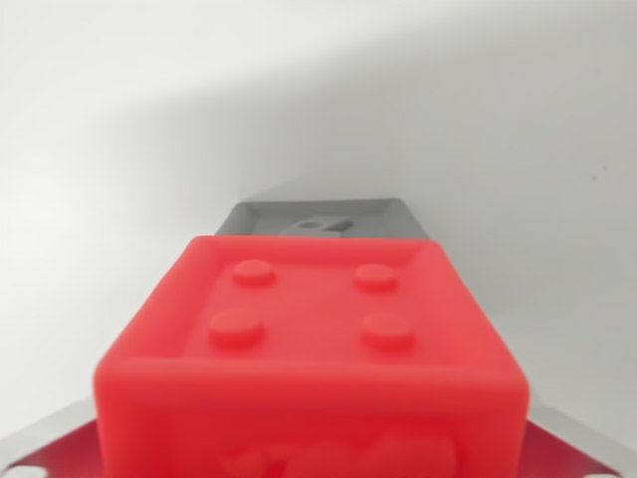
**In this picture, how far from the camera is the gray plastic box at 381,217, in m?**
About 0.157 m.

